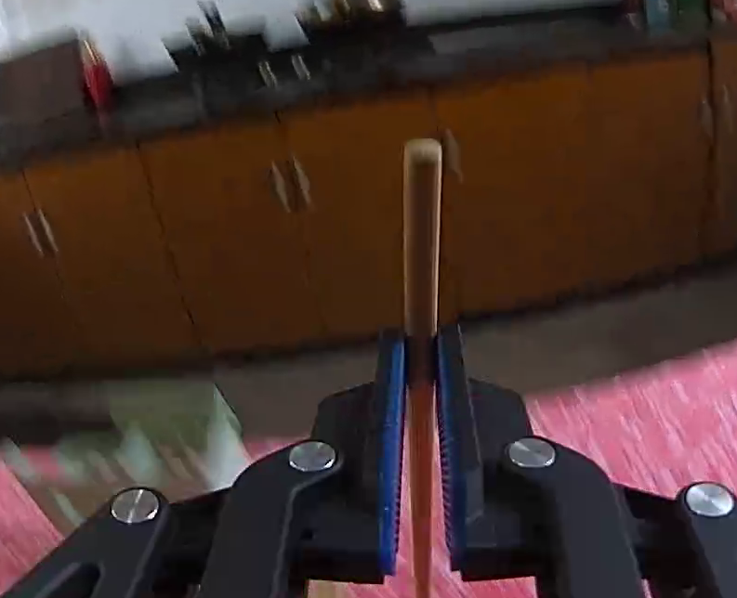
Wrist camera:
The depth of the point at (x=351, y=120) is 1.35 m.
The camera sees the point at (x=450, y=25) at a depth of 1.76 m.
The camera sees the point at (x=188, y=353) at a depth of 1.68 m.
The point at (x=722, y=281) and the point at (x=32, y=386) are 2.34 m apart.
The point at (x=722, y=281) sits 1.59 m from the camera.
In this image, the depth of the point at (x=32, y=386) is roughly 1.77 m.
Measured from the camera, the point at (x=177, y=296) is 1.58 m away.
